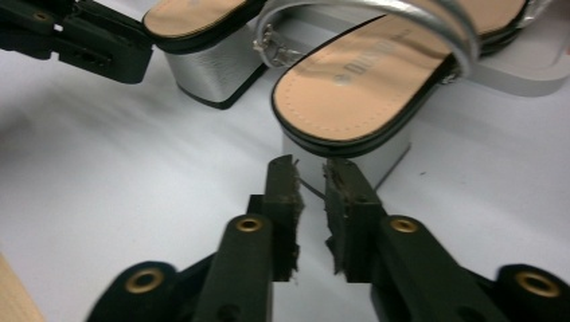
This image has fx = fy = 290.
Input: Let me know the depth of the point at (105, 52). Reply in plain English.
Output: Roughly 16.2 centimetres.
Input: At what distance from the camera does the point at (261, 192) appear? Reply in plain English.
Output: Maybe 15.2 centimetres.
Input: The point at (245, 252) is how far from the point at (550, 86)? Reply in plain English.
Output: Somewhere around 19.0 centimetres.
